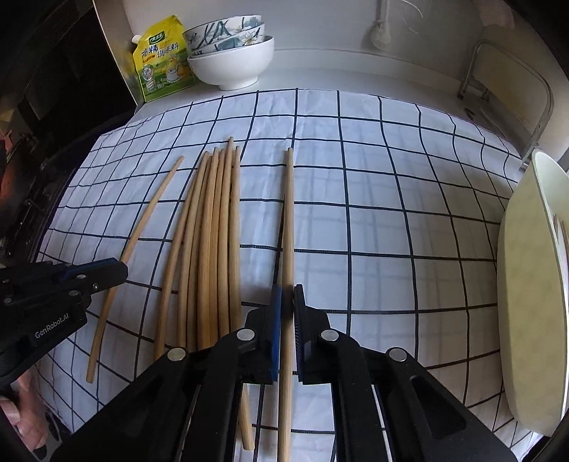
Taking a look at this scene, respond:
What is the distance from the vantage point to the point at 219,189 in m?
0.17

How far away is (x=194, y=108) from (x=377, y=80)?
30.3 cm

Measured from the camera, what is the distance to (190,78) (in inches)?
12.07

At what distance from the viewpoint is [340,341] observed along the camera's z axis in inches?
2.97

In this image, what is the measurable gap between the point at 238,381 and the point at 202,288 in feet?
0.26

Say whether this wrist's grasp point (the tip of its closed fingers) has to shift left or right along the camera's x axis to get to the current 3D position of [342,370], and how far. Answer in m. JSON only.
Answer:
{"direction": "right", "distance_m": 0.017}

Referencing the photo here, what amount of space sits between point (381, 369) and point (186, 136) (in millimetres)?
277

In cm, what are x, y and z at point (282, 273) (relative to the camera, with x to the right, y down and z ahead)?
(-0.2, 1.9, 13.7)

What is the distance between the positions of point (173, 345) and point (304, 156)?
0.608 ft

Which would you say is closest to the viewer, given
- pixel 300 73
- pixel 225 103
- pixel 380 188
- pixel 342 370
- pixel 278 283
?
pixel 342 370

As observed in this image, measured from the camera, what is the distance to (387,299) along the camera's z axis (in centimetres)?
12.6

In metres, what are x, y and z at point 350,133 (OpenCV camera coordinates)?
(0.067, -0.113, 0.198)

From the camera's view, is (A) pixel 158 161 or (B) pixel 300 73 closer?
(A) pixel 158 161

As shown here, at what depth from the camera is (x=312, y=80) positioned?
279mm

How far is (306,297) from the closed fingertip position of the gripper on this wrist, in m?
0.01

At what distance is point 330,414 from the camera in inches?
3.84

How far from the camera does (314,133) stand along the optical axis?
0.659 ft

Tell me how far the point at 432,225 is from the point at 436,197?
1.28 inches

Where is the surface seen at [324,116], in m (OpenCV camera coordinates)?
(0.043, -0.137, 0.208)

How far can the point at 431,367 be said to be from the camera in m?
0.10

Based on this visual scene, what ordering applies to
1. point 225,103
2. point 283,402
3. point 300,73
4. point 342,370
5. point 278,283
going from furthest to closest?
point 300,73 > point 225,103 > point 278,283 > point 283,402 > point 342,370

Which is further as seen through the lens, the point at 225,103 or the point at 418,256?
the point at 225,103

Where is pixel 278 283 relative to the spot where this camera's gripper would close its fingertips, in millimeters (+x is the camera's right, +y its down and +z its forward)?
(-6, -11, 8)

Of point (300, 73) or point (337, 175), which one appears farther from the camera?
point (300, 73)

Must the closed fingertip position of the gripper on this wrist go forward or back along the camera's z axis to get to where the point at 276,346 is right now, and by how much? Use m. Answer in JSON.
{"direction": "back", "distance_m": 0.049}

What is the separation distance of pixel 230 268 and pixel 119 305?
0.10 m

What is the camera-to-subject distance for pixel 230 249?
0.14 meters
